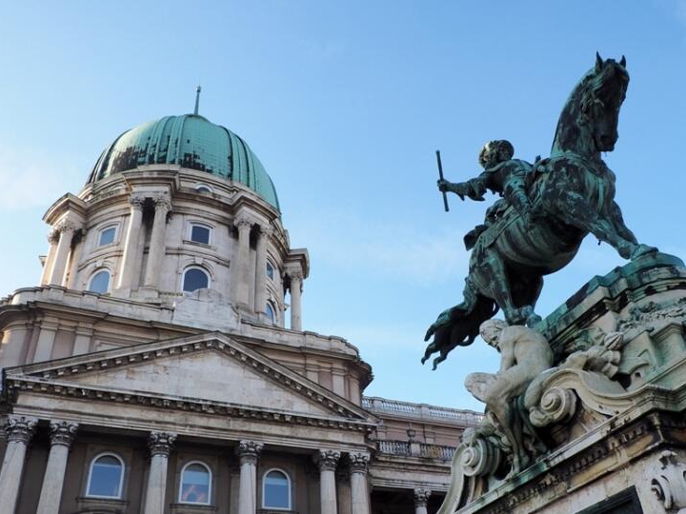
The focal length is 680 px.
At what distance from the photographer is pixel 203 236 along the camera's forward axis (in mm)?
43431

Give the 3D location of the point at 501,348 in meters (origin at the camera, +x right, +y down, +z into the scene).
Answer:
(1.11, 0.64, 4.73)

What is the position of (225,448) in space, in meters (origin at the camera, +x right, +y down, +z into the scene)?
(-4.64, 7.60, 27.38)

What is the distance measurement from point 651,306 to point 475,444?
1534mm

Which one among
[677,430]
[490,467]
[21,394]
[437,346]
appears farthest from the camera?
[21,394]

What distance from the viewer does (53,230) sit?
144 feet

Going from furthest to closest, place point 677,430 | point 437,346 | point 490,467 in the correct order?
point 437,346 > point 490,467 > point 677,430

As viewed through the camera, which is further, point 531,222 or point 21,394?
point 21,394

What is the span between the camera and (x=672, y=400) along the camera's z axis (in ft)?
11.0

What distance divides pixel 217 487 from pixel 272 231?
856 inches

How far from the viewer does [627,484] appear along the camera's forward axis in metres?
3.48

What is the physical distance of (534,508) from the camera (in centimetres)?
413

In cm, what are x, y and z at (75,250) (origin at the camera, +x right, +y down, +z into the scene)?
(-1655, -38, 4352)

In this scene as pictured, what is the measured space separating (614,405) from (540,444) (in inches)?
28.0

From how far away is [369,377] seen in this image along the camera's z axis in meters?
35.8

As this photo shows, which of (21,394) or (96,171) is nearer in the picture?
(21,394)

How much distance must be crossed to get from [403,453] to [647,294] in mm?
28197

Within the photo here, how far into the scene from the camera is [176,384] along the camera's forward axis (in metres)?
27.2

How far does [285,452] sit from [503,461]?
24593 millimetres

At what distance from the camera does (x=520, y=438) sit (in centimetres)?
427

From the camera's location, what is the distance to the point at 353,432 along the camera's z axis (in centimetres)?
2856

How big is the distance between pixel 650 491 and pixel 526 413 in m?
1.04
